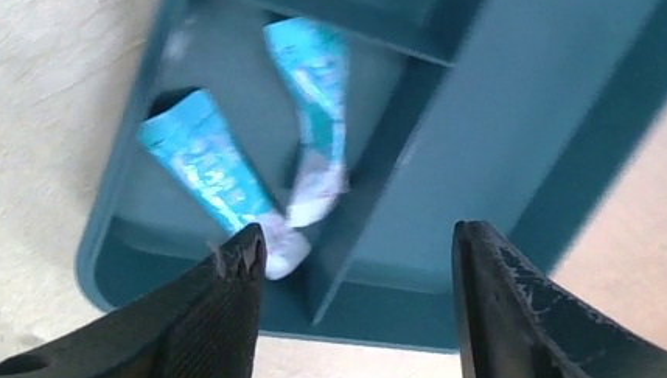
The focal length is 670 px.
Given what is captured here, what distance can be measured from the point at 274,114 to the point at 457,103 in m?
0.061

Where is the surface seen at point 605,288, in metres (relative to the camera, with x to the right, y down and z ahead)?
(0.124, 0.045, 0.298)

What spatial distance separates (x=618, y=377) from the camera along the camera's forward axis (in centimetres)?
6.6

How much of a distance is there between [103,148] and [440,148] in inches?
4.22

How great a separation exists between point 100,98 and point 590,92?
160mm

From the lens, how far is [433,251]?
258 millimetres

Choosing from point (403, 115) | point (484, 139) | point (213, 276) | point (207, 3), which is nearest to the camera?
point (213, 276)

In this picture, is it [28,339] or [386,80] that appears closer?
[386,80]

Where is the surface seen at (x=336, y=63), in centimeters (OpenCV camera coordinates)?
(0.1, -3.7, 19.3)

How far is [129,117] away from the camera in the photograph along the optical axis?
0.560 ft

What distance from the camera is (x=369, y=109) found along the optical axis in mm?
213

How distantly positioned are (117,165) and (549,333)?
0.416 feet

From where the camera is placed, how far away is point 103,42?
0.607 ft

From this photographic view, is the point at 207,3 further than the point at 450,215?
No

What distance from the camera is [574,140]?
0.235 metres

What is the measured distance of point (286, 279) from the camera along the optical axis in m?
0.242

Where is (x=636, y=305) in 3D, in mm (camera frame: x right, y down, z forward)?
(146, 56, 312)

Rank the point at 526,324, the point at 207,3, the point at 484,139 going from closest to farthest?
the point at 526,324
the point at 207,3
the point at 484,139

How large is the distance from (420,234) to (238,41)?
0.103m

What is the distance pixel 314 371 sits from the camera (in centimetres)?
28.8

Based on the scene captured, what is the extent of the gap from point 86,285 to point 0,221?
3.8 cm

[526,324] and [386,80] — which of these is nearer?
[526,324]

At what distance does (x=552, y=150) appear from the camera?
239 mm
